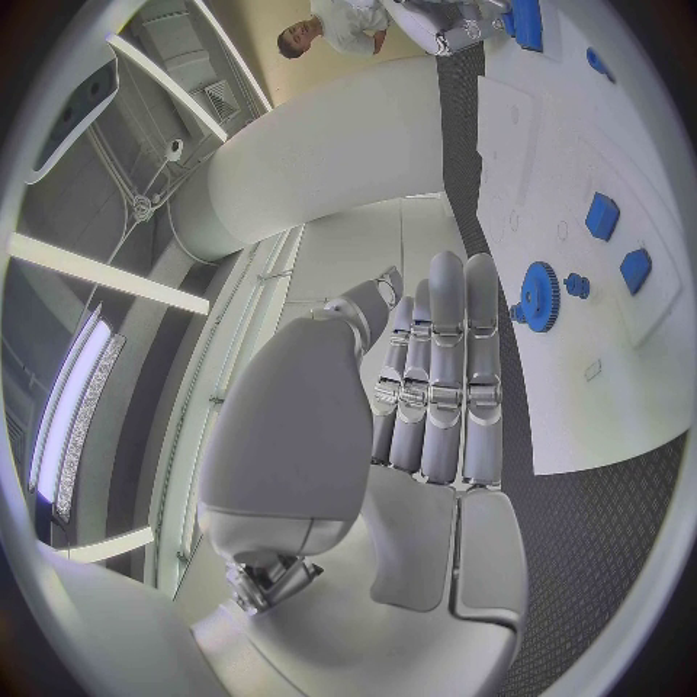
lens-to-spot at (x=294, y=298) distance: 50.9 inches
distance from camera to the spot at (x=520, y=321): 7.3 inches
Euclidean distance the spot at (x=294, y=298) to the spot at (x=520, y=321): 50.5 inches
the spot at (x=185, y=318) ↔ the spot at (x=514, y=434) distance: 75.6 inches
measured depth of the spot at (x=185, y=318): 49.4 inches
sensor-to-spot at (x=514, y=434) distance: 9.3 inches
